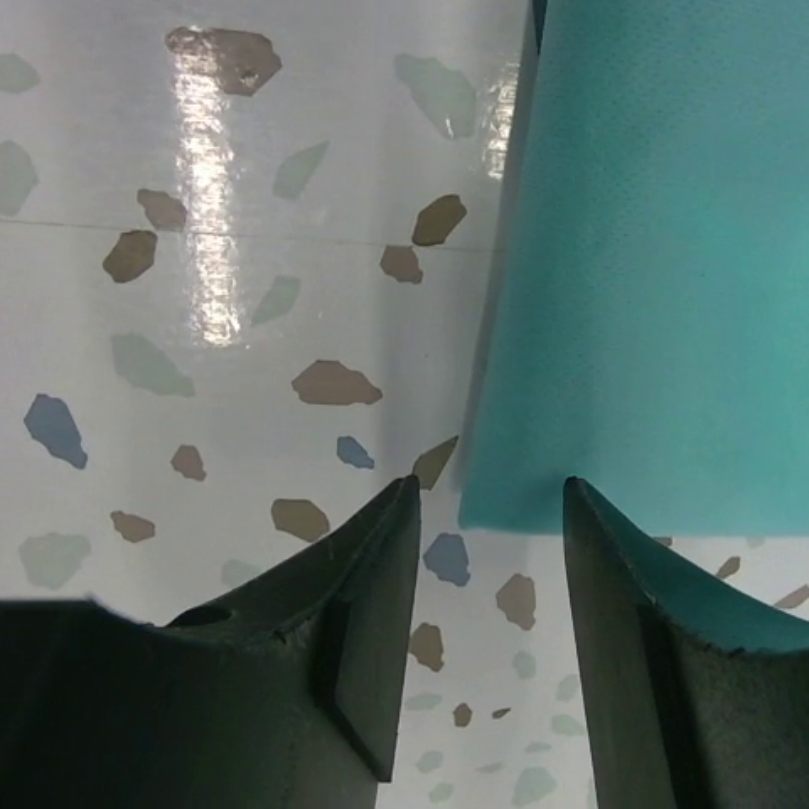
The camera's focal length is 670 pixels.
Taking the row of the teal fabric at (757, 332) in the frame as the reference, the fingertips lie below it.
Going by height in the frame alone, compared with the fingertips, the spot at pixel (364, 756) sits lower.
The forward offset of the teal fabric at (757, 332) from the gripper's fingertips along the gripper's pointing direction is 4 cm.
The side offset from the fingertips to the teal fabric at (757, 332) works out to 7 cm to the right.
